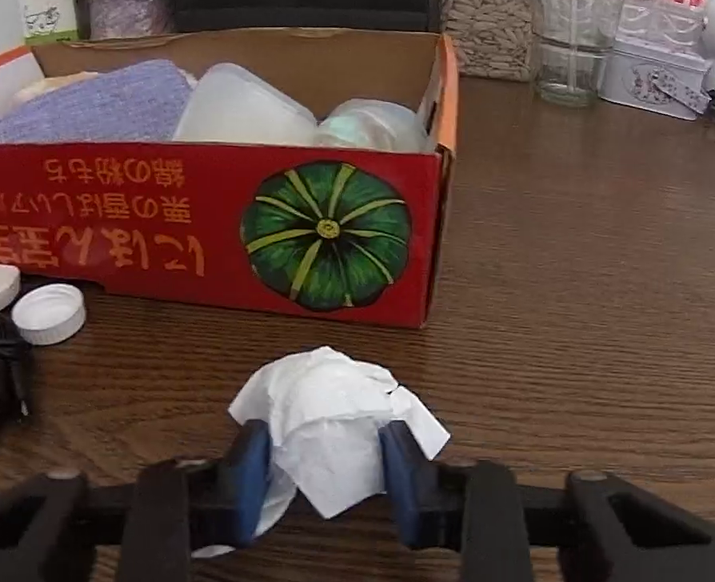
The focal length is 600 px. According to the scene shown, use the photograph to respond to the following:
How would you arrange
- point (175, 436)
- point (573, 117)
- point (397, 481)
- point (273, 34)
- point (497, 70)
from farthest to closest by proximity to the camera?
point (497, 70), point (573, 117), point (273, 34), point (175, 436), point (397, 481)

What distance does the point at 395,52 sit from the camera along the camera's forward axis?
37.7 cm

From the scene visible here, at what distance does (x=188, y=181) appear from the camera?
0.646 ft

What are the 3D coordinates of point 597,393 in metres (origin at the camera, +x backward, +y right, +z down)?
(-0.198, 0.086, 0.036)

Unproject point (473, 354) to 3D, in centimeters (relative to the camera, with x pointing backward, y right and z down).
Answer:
(-21.5, 4.2, 2.3)

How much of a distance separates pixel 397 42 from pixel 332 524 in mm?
318

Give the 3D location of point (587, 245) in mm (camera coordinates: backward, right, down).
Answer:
(-285, 117, -23)

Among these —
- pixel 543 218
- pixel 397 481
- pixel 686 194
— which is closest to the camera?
pixel 397 481

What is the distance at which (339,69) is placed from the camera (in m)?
0.388

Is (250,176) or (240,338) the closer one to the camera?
(250,176)

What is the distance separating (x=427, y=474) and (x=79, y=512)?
0.059 metres

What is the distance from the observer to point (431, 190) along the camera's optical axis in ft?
0.621

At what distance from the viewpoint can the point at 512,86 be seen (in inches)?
21.27

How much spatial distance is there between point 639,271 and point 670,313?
0.033 m

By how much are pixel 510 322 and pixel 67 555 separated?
0.193 metres

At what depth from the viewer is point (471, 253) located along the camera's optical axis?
10.82 inches

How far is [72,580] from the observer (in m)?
0.068

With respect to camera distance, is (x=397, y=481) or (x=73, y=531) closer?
(x=73, y=531)

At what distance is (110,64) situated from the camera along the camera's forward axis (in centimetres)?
40.3

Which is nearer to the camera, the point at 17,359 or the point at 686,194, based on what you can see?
the point at 17,359

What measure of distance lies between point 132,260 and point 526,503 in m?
0.182

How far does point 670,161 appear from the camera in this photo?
39.9 centimetres

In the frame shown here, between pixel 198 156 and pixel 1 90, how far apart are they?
294 millimetres
